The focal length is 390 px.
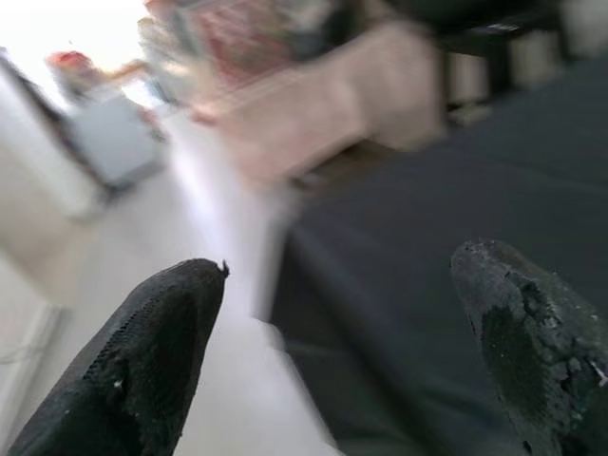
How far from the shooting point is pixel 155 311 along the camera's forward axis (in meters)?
0.07

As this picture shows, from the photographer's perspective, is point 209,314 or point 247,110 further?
point 247,110

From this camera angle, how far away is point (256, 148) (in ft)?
3.02

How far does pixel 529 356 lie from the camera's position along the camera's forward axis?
7.0 cm

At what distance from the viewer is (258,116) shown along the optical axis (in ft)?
2.94

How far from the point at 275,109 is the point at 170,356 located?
88.0 cm

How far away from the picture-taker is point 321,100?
3.027 feet

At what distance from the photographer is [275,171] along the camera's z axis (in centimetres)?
96.1

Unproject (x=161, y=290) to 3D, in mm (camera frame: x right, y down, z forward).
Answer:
(-28, 13, 77)

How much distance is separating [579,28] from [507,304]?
1.04 metres

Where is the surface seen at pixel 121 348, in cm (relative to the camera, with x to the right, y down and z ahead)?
(-3.0, 2.0, 6.3)

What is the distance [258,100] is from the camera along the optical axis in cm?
88.3

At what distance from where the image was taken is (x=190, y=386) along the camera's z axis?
80 mm

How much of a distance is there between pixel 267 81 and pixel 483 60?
18.55 inches

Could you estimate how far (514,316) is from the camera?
73 millimetres

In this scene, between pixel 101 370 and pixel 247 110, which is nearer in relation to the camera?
pixel 101 370

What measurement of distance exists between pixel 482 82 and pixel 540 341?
92.4 centimetres

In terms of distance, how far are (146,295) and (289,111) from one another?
2.892 ft

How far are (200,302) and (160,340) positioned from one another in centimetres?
1.7

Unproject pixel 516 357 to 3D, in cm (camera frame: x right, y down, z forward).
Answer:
(4.1, 2.5, 7.4)

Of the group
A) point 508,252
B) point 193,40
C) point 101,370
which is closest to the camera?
point 101,370

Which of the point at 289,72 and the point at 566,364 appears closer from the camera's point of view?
the point at 566,364

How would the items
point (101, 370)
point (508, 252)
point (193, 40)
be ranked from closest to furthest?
point (101, 370)
point (508, 252)
point (193, 40)
